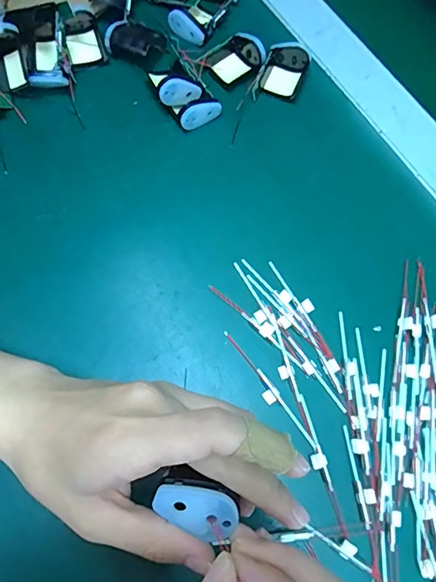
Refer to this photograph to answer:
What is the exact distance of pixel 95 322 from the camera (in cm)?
31.6

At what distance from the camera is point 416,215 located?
0.350 meters

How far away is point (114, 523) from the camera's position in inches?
7.48

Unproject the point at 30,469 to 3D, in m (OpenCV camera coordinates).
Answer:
(-0.082, 0.078, 0.201)

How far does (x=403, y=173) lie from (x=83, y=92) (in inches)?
10.59

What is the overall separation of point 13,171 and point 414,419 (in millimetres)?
338

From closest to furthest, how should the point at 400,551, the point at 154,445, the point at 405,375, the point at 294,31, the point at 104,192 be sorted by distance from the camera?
the point at 154,445
the point at 400,551
the point at 405,375
the point at 104,192
the point at 294,31

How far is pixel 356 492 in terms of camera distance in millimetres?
282

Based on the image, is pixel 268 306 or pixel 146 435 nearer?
pixel 146 435

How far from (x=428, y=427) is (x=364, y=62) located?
0.304 metres

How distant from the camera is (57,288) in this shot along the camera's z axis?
324 mm

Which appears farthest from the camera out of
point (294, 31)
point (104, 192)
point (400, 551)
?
point (294, 31)

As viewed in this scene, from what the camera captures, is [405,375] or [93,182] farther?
[93,182]

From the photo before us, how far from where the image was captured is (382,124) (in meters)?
0.376

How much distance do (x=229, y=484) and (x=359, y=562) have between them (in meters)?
0.133

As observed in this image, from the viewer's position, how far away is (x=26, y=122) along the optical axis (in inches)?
14.60

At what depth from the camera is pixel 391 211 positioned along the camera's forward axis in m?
0.353

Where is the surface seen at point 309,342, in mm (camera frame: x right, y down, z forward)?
(62, 35, 314)

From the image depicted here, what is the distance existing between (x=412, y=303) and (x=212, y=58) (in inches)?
10.14

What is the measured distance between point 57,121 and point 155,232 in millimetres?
126

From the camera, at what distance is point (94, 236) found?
13.35 inches

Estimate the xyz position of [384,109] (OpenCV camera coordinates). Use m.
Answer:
(0.138, -0.150, 0.382)

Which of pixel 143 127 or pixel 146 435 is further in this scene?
pixel 143 127
